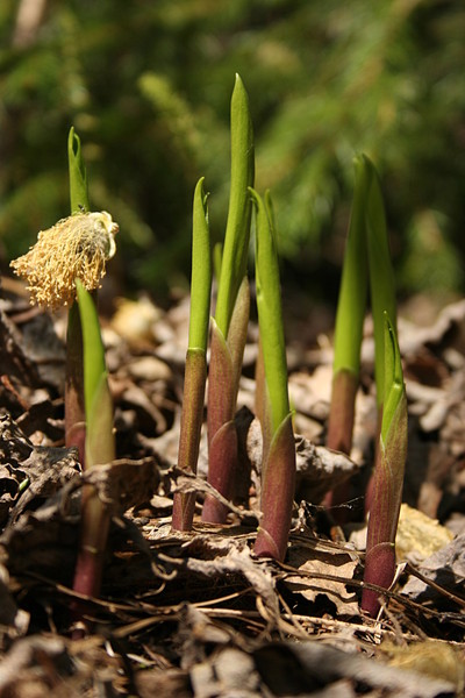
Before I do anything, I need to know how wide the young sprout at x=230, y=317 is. Around 9 mm.
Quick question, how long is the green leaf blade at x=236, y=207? Around 75 mm.
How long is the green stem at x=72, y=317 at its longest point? Around 101 mm.
